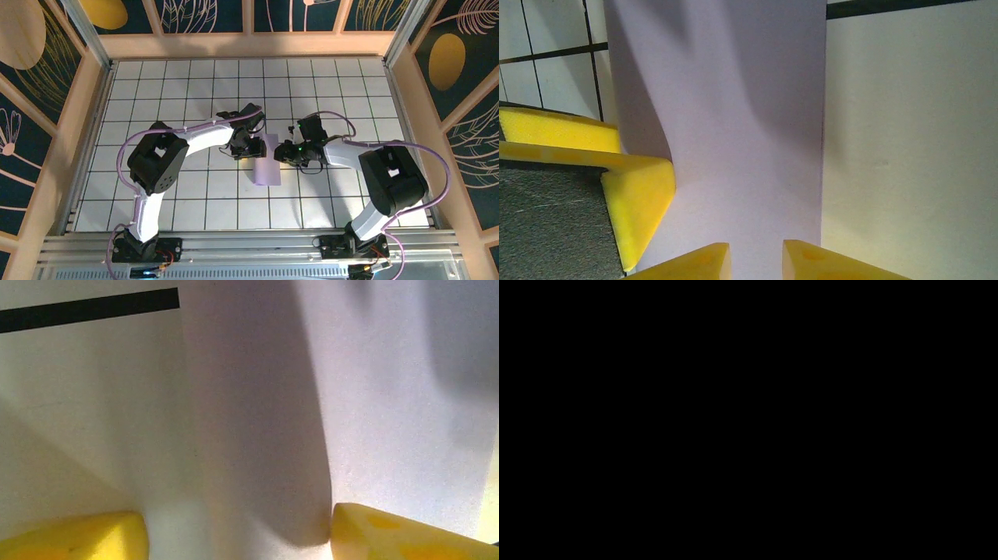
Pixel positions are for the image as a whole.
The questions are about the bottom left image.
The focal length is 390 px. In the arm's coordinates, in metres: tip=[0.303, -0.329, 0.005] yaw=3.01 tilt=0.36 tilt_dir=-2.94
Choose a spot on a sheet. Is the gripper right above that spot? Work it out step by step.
Sheet: pixel (374, 334)
Spot straight below the gripper: (229, 517)
Offset right in the picture ≈ 0.033 m
Offset up in the picture ≈ 0.043 m
Picture right, in the arm's axes = (cos(yaw), sin(yaw)) = (cos(3.01), sin(3.01)) = (-0.991, 0.131)
Picture up, in the arm's axes = (-sin(yaw), cos(yaw)) = (-0.131, -0.991)
Move = offset right × picture right + offset up × picture up = 0.033 × (-0.991, 0.131) + 0.043 × (-0.131, -0.991) = (-0.038, -0.038) m
Target = tip + move = (0.303, -0.329) + (-0.038, -0.038) = (0.265, -0.367) m
Distance to move = √((-0.038)² + (-0.038)²) = 0.054 m
Lined up (within 0.02 m)? 0.054 ≥ 0.02, so no
